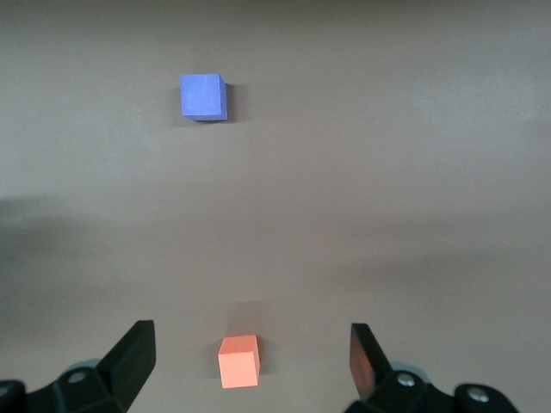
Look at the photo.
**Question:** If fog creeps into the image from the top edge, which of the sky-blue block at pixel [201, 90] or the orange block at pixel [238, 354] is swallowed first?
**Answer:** The sky-blue block.

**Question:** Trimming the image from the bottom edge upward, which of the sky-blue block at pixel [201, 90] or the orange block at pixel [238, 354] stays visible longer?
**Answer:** The sky-blue block.

